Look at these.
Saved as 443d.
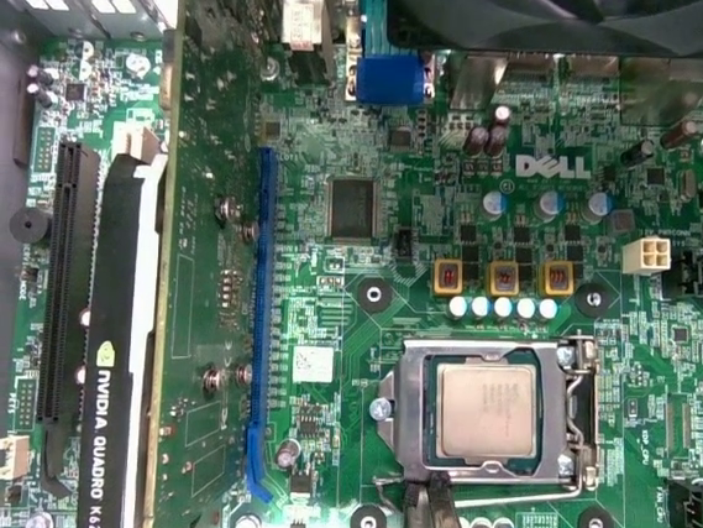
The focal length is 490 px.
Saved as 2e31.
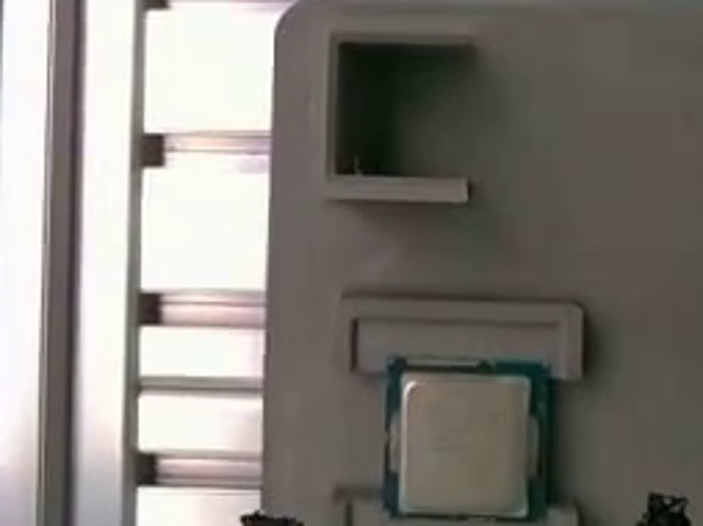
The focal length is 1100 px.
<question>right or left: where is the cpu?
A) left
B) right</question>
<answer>B</answer>
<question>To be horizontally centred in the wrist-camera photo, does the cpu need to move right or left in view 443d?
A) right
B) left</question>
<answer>B</answer>
